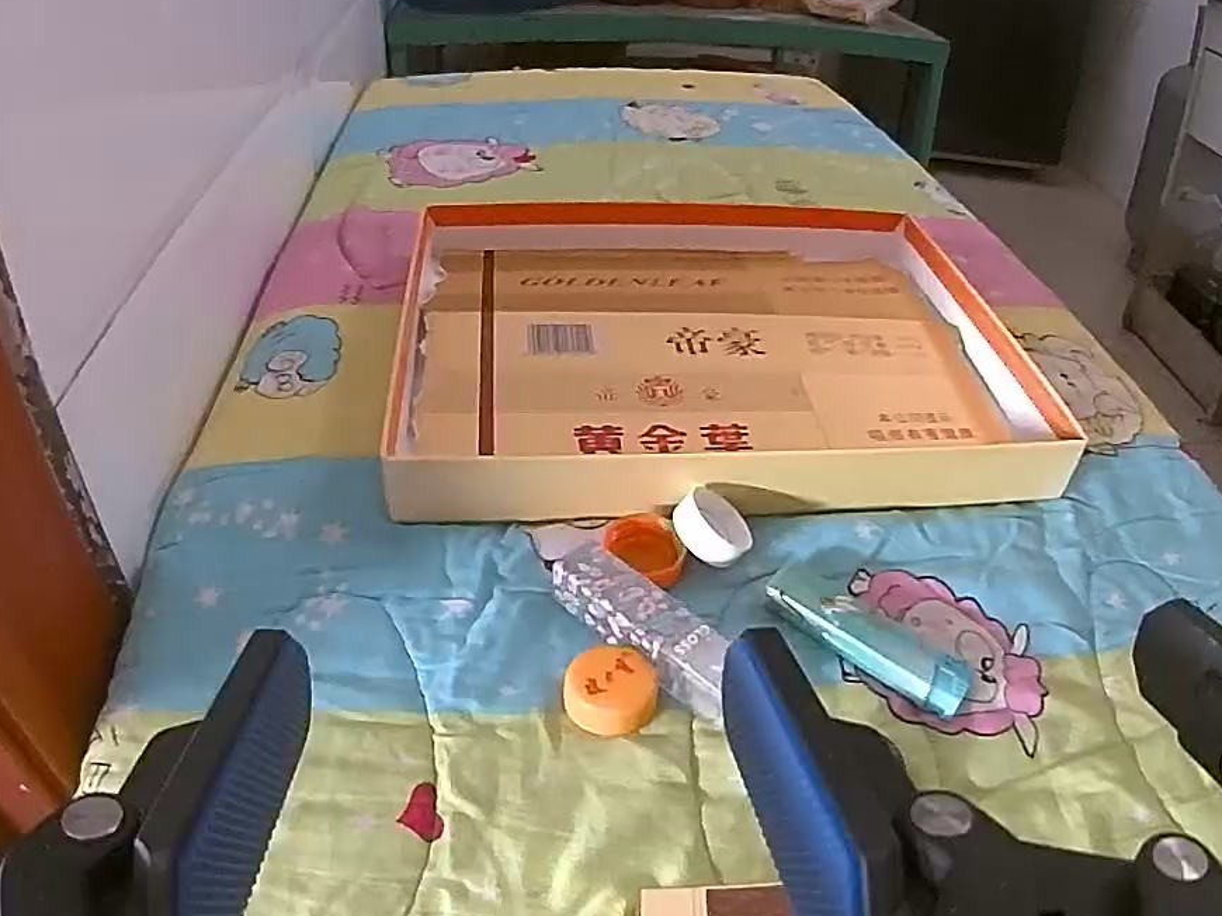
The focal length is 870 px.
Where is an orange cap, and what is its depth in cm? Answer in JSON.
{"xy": [611, 691], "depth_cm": 26.1}
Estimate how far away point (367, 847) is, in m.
0.23
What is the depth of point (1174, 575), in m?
0.30
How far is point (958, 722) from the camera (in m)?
0.26
